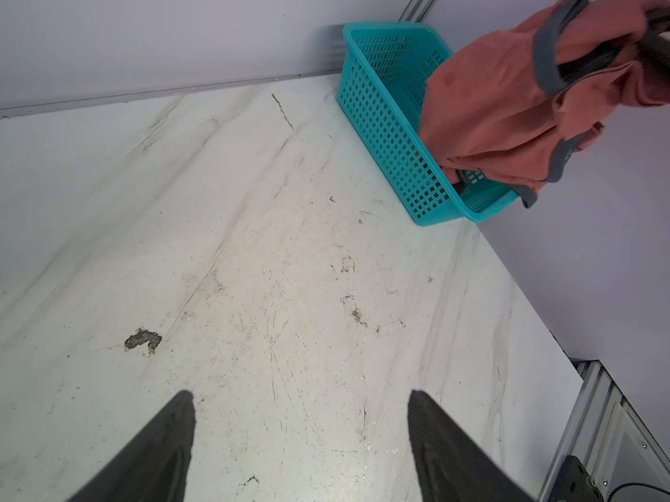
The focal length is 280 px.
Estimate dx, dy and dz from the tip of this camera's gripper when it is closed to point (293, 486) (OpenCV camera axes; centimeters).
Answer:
(-3.2, 17.2, 19.0)

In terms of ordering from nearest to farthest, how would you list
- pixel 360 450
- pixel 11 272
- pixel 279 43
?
1. pixel 11 272
2. pixel 360 450
3. pixel 279 43

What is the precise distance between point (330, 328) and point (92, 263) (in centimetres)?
27.1

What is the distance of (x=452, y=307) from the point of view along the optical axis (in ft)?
1.572

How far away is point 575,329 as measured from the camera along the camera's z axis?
61.5 cm

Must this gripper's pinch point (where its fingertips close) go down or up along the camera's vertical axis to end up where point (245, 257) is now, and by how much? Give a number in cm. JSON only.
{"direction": "up", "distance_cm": 4.3}

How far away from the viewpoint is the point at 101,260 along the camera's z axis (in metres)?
0.267

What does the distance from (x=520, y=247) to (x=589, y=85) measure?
34.7cm

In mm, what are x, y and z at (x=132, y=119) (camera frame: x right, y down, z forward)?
(-258, -156, 332)

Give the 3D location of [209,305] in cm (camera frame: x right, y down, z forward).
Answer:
(-14.1, 5.7, 30.3)

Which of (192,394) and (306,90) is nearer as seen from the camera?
(192,394)

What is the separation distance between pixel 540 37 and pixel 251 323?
443 millimetres

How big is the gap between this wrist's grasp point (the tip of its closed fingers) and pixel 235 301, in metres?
0.248

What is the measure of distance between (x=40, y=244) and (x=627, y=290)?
32.95 inches

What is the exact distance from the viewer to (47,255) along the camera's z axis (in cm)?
24.6

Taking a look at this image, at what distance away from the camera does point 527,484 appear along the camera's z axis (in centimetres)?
42.4

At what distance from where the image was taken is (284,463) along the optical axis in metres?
0.287

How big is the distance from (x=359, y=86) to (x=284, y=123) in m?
0.133

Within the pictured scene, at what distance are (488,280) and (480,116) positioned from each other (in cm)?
27.6

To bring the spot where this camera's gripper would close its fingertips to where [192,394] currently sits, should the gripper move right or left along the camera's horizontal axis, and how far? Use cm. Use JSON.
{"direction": "left", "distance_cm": 13.1}

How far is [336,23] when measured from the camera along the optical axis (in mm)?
491

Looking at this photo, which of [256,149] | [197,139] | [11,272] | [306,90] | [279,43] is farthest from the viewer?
[306,90]

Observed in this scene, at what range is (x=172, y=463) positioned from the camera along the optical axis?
76 millimetres

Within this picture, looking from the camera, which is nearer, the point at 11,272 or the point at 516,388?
the point at 11,272

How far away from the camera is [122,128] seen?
1.057 ft

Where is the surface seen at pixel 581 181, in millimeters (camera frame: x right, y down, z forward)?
(414, -111, 527)

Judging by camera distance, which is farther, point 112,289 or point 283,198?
point 283,198
